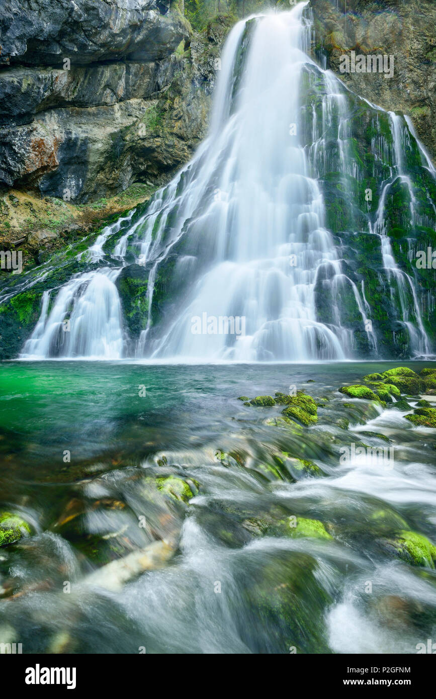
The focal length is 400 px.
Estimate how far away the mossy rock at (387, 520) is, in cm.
395.5
